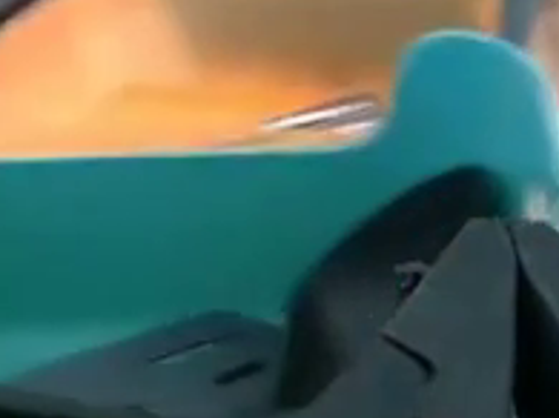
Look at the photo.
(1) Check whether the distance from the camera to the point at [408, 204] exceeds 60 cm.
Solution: no
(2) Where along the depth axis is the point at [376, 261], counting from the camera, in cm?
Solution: 30.6 cm
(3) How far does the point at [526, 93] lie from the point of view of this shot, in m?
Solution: 0.273 m
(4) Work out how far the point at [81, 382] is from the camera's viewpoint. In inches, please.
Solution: 12.9 in
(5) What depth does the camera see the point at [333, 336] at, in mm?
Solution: 289 mm
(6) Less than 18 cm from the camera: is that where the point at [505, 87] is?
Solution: no
